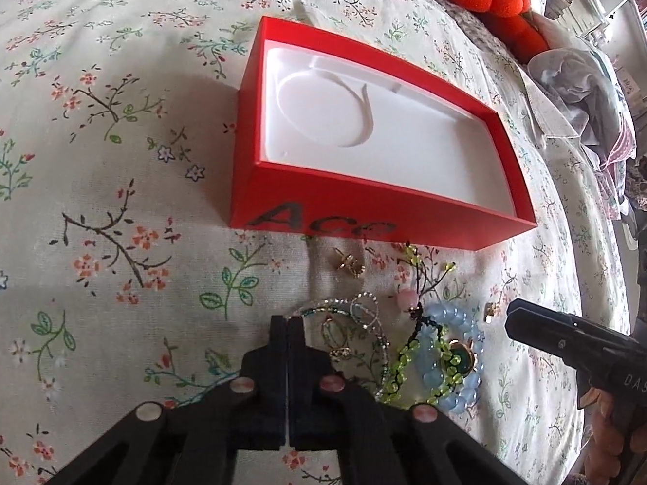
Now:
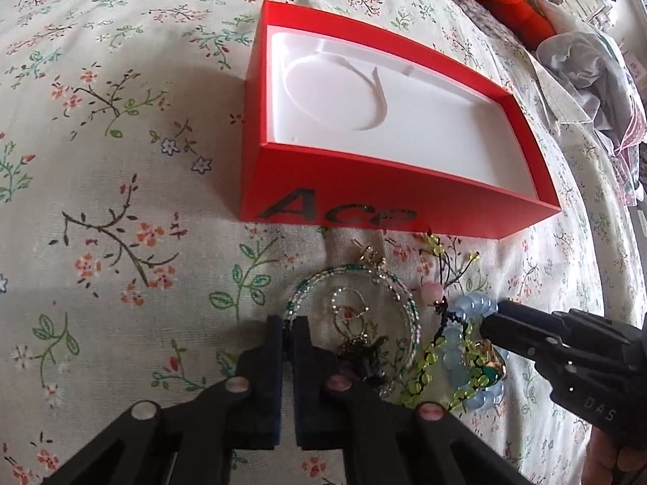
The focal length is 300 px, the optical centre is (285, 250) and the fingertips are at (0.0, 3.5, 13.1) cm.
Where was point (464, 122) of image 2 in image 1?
[447, 139]
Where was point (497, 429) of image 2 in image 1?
[470, 431]
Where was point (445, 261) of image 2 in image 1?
[421, 271]
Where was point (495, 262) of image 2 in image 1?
[475, 270]
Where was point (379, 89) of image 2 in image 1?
[367, 105]
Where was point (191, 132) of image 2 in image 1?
[186, 140]
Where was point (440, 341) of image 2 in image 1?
[414, 344]
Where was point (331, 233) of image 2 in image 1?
[314, 241]
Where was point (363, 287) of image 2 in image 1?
[342, 293]
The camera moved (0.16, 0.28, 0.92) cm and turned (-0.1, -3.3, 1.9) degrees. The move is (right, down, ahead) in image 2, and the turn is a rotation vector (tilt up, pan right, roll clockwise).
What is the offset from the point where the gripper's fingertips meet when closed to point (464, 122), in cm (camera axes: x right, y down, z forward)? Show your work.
Same point in image 1: (447, 139)
Lens distortion: too large to triangulate
Estimated depth ≈ 14.0 cm
Right of the camera ≈ 10.4 cm
Down from the camera ≈ -7.4 cm
From the fingertips = (right, down, depth) - fingertips = (10.4, -7.4, 14.0) - (0.0, 3.5, 13.1) = (10.4, -10.9, 0.9) cm
If I closed now, would that point be between the fingertips? no
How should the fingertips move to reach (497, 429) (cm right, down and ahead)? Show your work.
Same point in image 1: (470, 431)
Lens distortion: too large to triangulate
Estimated depth ≈ 12.6 cm
Right of the camera ≈ 13.2 cm
Down from the camera ≈ 11.1 cm
From the fingertips = (right, down, depth) - fingertips = (13.2, 11.1, 12.6) - (0.0, 3.5, 13.1) = (13.2, 7.6, -0.5) cm
If I closed now, would that point be between the fingertips? no
